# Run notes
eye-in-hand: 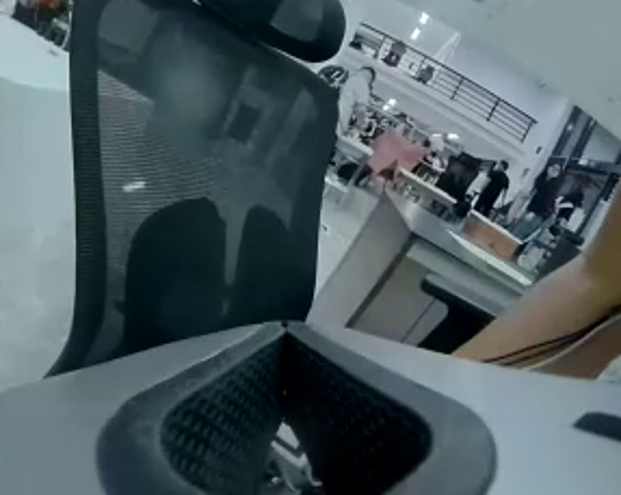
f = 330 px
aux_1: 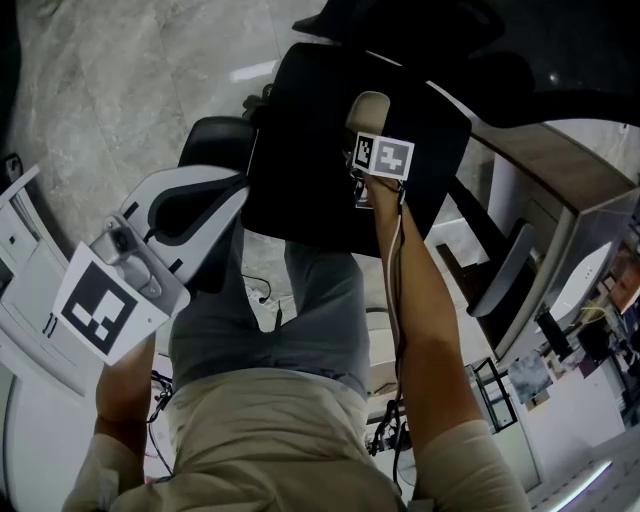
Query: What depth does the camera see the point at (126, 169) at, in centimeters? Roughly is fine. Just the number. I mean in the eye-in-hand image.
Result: 35
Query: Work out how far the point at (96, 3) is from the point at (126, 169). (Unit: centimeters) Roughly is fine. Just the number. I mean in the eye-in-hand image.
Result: 20
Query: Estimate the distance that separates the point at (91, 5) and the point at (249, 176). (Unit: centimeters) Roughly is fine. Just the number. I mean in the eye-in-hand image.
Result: 34
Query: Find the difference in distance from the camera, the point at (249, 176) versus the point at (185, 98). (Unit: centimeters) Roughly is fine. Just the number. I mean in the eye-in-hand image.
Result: 14
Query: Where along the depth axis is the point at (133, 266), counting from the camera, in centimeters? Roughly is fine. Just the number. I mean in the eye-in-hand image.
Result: 41
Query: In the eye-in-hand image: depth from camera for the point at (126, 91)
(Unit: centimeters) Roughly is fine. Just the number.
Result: 31
